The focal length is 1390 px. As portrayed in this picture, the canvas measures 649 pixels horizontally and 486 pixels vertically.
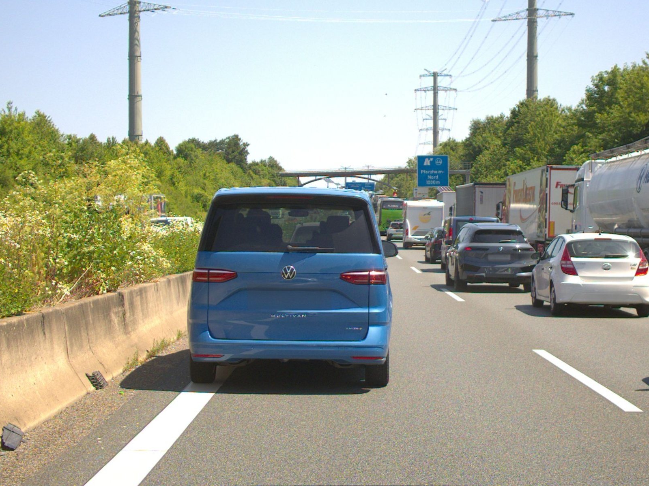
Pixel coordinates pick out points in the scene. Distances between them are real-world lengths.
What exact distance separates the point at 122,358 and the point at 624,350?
6.86 m

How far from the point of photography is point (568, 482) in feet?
27.6

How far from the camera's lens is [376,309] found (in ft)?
40.7

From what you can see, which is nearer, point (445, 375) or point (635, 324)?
point (445, 375)

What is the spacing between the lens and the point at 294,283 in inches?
486

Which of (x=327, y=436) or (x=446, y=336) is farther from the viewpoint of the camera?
(x=446, y=336)

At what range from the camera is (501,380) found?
13986mm

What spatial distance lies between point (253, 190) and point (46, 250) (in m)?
2.02

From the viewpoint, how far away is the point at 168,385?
1304 centimetres

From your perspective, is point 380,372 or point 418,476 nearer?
point 418,476

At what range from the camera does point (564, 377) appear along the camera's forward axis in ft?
47.1

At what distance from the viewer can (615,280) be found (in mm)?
24023

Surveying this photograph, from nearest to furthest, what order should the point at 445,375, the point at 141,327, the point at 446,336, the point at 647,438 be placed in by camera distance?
the point at 647,438, the point at 445,375, the point at 141,327, the point at 446,336

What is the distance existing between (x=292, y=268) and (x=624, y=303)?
1287 cm

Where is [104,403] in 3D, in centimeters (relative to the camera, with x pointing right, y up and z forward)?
(-184, -134, 1164)

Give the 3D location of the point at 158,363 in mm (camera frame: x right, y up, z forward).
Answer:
(-1789, -1292, 15036)

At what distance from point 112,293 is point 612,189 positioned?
86.1 ft

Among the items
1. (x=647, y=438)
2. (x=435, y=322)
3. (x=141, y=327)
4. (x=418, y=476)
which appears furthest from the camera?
(x=435, y=322)

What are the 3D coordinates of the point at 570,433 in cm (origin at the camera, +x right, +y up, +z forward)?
(184, -142, 1036)

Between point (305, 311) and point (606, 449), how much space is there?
3.53m

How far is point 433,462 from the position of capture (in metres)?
9.02

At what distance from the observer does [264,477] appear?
8.40 metres

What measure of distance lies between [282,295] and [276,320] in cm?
23
